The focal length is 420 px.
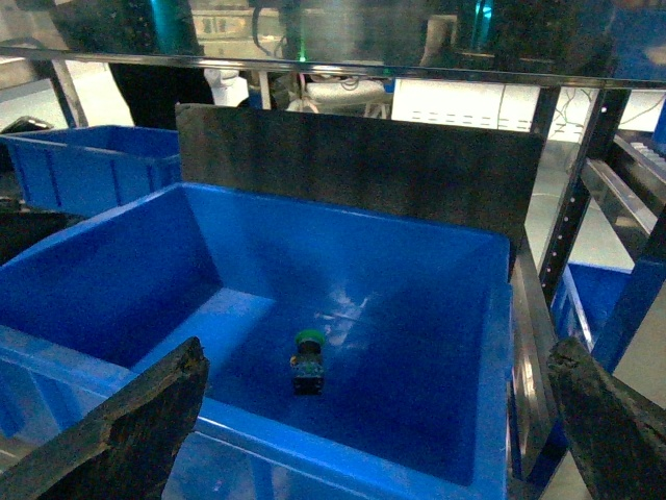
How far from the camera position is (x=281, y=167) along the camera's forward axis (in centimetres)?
56.0

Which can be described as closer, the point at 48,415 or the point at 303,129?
the point at 48,415

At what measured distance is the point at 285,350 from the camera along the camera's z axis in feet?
1.786

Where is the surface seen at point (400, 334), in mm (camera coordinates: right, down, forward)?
(81, 104, 571)

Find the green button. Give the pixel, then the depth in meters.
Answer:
(307,359), 0.488 meters

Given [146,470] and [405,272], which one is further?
[405,272]

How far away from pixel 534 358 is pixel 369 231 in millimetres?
245

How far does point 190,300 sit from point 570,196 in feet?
2.523

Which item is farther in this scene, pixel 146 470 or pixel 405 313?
pixel 405 313

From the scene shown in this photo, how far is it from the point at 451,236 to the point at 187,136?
0.392 metres

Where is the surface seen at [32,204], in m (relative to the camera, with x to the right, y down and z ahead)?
(-0.762, -0.134, 1.026)

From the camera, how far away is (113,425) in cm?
7.0

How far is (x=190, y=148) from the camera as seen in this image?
0.600 meters

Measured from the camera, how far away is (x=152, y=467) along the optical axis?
0.263ft

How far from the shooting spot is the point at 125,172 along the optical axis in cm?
87.2

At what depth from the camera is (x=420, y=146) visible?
19.09 inches

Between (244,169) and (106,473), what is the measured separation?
54.8 centimetres

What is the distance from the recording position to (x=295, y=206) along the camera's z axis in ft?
1.826
